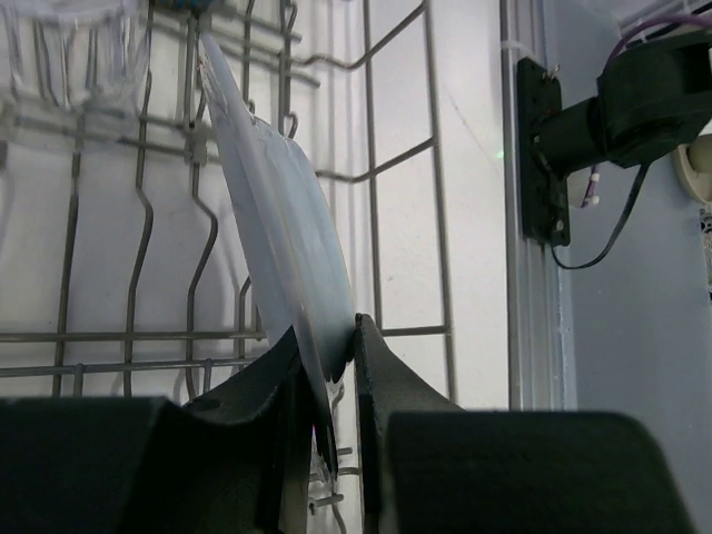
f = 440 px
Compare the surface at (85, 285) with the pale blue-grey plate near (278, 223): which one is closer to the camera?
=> the pale blue-grey plate near (278, 223)
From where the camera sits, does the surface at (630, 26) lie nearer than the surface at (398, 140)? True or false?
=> false
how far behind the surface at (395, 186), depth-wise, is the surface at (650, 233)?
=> 25.8 cm
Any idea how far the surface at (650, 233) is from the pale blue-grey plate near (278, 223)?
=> 65.3 cm
